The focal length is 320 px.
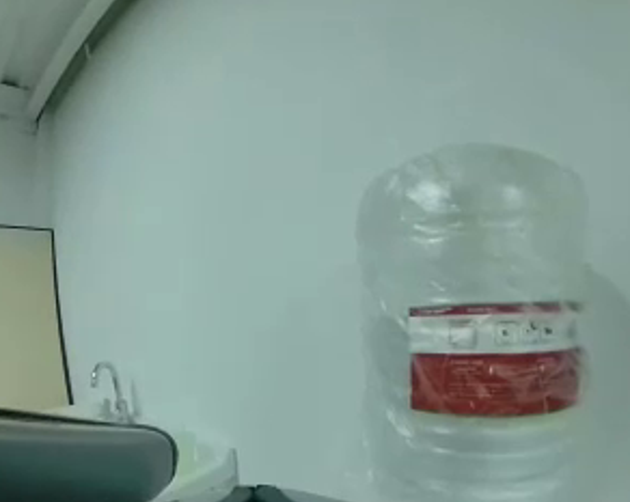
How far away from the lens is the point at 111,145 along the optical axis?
125.5 centimetres

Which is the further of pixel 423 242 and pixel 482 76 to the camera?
pixel 482 76

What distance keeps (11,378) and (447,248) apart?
1.95 metres

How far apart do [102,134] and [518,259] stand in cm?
164.0

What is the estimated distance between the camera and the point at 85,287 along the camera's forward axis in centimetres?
127.2

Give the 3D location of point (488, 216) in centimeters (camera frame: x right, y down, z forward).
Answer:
(16.3, -3.6, 30.4)

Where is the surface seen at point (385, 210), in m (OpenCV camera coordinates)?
(0.077, -0.045, 0.367)

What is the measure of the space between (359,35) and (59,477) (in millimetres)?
859

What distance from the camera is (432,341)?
29.3 centimetres

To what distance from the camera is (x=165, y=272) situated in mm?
952

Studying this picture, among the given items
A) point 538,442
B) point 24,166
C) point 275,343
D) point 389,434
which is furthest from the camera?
point 24,166

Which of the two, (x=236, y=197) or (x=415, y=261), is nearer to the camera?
(x=415, y=261)

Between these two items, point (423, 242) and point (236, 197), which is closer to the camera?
point (423, 242)

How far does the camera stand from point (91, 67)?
1.53 meters

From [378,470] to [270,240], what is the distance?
21.53 inches

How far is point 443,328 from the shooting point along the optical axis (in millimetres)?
290

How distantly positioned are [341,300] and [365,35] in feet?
1.89

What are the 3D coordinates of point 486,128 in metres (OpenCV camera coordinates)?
(0.293, -0.215, 0.547)

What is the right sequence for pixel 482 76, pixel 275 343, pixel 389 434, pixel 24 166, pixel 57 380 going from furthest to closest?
1. pixel 24 166
2. pixel 57 380
3. pixel 275 343
4. pixel 482 76
5. pixel 389 434

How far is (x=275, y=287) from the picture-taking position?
73.5 cm

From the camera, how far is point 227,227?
836mm

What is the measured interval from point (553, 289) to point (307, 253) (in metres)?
0.49

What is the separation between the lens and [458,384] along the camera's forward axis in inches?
10.73
